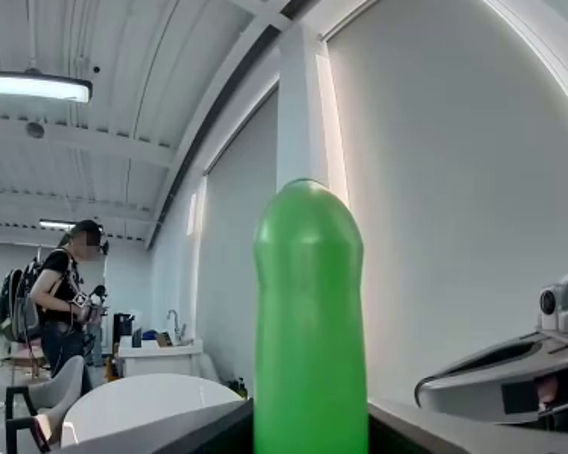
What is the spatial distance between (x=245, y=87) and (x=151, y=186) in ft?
7.532

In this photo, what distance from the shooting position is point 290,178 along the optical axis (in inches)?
34.92

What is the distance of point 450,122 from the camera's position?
1.922 ft

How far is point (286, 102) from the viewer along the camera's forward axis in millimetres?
1079

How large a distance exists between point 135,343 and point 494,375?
1519 mm

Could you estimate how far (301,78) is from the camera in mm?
1036

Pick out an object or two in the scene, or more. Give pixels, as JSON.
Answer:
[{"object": "bottle", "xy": [309, 406]}]

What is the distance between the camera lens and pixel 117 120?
212.4 cm

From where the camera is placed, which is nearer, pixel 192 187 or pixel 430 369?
pixel 430 369

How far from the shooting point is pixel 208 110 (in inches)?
77.04

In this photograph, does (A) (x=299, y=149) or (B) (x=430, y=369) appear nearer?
(B) (x=430, y=369)

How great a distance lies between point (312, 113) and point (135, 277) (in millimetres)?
3908

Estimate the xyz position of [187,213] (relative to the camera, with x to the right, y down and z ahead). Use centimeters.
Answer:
(-100.1, -16.9, 237.1)

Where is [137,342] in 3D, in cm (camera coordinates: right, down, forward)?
(-87.0, 61.7, 109.7)

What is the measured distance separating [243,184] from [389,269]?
130.6cm

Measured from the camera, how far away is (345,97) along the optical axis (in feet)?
3.335

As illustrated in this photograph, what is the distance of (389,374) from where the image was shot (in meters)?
0.525

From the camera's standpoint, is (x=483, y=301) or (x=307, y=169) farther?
(x=307, y=169)
